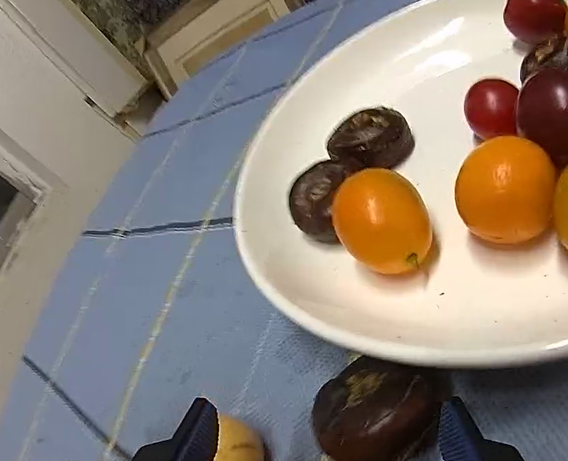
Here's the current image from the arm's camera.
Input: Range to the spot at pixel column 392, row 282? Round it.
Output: About 16 cm.
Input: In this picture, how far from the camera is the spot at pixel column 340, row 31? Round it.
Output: About 40 cm.
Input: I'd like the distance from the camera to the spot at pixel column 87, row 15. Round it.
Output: I'd say 128 cm.
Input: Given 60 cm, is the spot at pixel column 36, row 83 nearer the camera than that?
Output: no
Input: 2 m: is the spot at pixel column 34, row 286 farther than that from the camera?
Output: no
